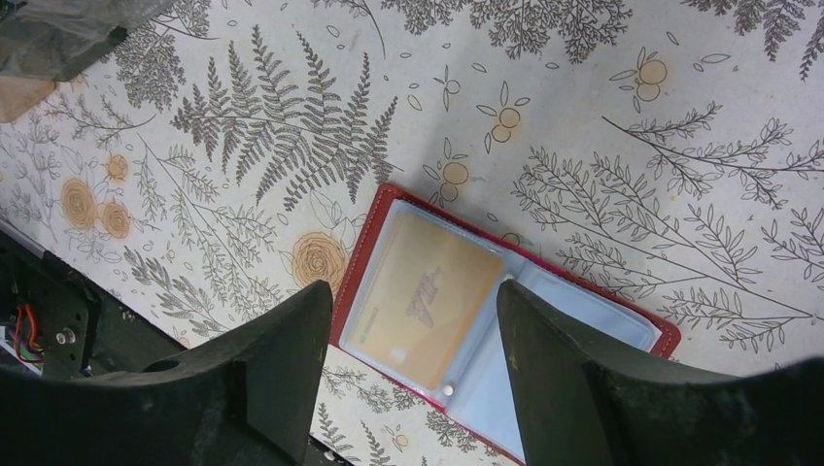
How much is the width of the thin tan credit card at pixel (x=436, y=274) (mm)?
Best guess: 57 mm.
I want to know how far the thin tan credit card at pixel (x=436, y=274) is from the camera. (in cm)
Somewhere near 21.3 cm.
